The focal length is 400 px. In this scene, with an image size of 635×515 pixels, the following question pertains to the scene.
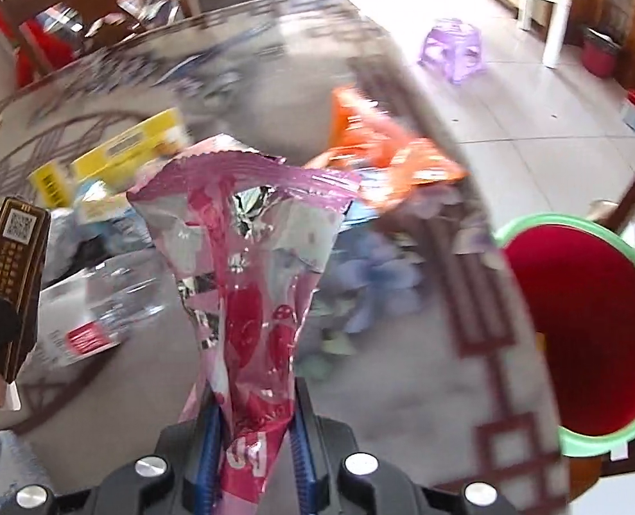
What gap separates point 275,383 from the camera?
10.2 cm

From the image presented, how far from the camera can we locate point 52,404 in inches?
9.14

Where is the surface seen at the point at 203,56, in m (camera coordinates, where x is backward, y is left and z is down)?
(-0.474, 0.144, -0.279)

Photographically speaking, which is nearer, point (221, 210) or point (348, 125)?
point (221, 210)

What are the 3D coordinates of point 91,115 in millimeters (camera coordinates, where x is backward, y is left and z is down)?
(-440, 291, -199)

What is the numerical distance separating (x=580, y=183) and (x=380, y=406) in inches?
57.43

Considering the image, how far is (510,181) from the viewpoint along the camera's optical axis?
1.262 m

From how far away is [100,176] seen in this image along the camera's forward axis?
1.006 feet

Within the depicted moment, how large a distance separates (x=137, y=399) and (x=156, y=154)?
0.672 ft

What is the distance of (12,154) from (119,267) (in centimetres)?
39.7

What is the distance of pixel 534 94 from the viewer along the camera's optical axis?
1535 millimetres

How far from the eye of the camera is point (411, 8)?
2096 mm

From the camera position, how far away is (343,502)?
0.069m

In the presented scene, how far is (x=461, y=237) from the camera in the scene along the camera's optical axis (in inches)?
10.78

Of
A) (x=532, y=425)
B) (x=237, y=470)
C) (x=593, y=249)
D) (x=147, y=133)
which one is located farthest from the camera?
(x=593, y=249)

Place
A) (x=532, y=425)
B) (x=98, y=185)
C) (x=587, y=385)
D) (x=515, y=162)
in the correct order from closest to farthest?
(x=532, y=425)
(x=98, y=185)
(x=587, y=385)
(x=515, y=162)

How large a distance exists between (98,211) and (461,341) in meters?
0.274

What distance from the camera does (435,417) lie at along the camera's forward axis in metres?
0.210

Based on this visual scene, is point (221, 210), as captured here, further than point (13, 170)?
No

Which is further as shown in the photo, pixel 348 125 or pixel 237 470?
pixel 348 125

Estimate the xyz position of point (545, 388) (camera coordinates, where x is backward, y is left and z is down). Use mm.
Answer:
(-209, -147, 77)

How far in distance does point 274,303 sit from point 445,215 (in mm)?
213

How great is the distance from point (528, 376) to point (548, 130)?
1.587m
